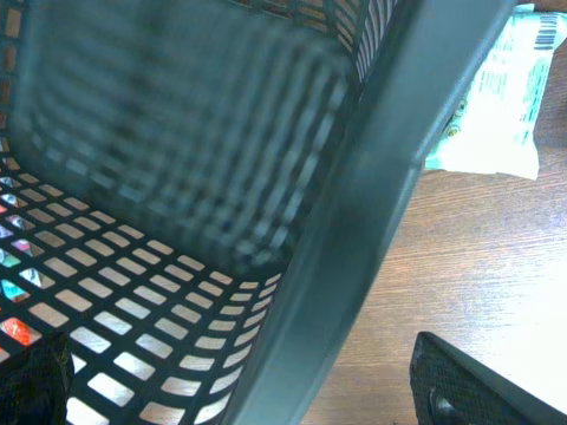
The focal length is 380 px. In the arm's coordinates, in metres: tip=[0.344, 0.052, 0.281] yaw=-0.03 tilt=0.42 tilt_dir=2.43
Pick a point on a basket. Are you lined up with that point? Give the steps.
Basket: pixel (145, 155)
Going straight down, the gripper lands at: (260, 325)
Error right in the picture: about -0.200 m
Error up in the picture: about 0.042 m
Picture right, in the arm's axes = (cos(yaw), sin(yaw)) = (cos(-0.03), sin(-0.03)) = (1.000, -0.030)
Picture up, in the arm's axes = (-sin(yaw), cos(yaw)) = (0.030, 1.000)
Move = error right * picture right + error up * picture up = -0.200 * (1.000, -0.030) + 0.042 * (0.030, 1.000) = (-0.199, 0.048) m
New position = tip + move = (0.344, 0.052) + (-0.199, 0.048) = (0.145, 0.100) m
Distance to move = sqrt((-0.199)^2 + 0.048^2) = 0.205 m
Lined up (within 0.02 m)? 0.205 >= 0.02, so no
